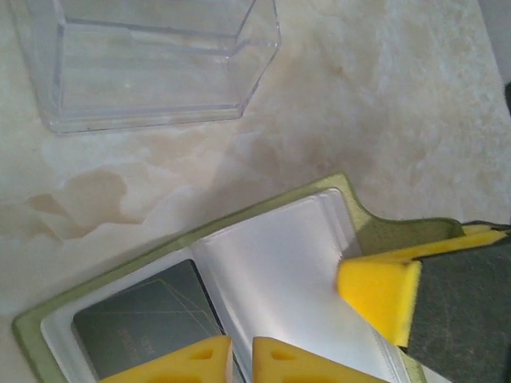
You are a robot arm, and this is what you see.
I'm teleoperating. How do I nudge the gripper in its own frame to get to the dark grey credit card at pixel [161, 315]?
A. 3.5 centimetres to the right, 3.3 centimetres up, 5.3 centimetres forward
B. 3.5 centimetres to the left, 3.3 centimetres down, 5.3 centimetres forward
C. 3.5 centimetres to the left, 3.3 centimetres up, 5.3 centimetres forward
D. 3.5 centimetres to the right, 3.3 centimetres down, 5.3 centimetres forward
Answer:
B
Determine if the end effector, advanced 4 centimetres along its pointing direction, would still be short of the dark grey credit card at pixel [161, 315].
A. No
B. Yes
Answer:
B
